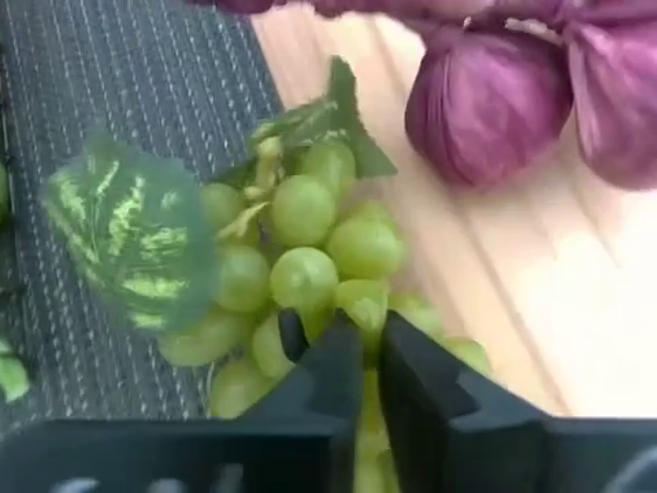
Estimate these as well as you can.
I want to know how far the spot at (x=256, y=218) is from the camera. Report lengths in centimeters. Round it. 12
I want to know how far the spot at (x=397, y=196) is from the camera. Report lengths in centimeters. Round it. 16
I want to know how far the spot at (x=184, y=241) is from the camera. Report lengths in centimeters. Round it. 10
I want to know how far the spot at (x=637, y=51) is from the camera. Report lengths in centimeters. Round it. 10
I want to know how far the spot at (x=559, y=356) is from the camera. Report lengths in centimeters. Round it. 14
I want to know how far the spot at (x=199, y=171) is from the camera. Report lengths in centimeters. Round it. 17
